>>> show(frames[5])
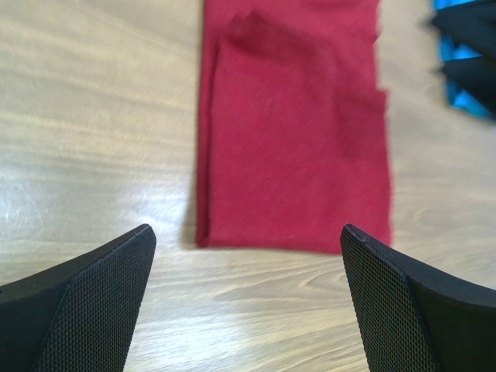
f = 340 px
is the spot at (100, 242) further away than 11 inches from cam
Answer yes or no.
No.

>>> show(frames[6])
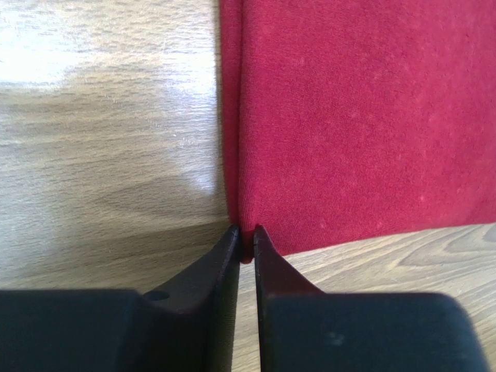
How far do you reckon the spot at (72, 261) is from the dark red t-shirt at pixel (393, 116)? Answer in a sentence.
The distance is about 6.4 inches.

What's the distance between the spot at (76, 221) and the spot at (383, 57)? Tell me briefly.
Close to 6.1 inches.

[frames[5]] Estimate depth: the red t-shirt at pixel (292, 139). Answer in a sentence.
The red t-shirt at pixel (292, 139) sits about 13.1 inches away.

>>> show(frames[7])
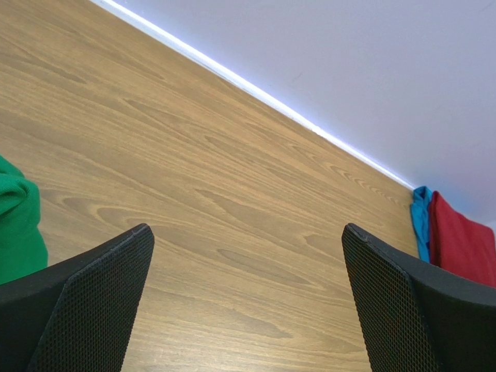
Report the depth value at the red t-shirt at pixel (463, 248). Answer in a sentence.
It's 28.6 inches away.

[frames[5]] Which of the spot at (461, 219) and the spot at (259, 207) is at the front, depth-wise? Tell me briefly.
Should be the spot at (259, 207).

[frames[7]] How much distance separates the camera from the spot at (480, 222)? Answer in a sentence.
Its depth is about 33.4 inches.

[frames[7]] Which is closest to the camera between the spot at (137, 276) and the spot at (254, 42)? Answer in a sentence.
Pretty sure it's the spot at (137, 276).

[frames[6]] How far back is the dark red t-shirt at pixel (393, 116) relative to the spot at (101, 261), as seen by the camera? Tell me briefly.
Looks like 1.6 inches.

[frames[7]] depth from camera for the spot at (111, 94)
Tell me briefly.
Estimated at 18.1 inches.

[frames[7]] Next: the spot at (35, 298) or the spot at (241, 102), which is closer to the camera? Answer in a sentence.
It's the spot at (35, 298).

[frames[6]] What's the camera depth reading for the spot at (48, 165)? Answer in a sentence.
The camera is 4.6 inches from the spot at (48, 165).

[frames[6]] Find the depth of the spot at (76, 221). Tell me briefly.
Somewhere near 4.9 inches.

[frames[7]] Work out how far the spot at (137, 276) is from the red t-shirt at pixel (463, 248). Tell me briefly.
Just about 31.4 inches.

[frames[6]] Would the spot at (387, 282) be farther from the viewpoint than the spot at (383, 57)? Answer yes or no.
Yes.

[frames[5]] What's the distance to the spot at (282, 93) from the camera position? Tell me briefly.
Maybe 13.2 inches.

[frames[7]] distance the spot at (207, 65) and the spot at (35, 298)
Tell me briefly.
Around 22.1 inches, point to point.

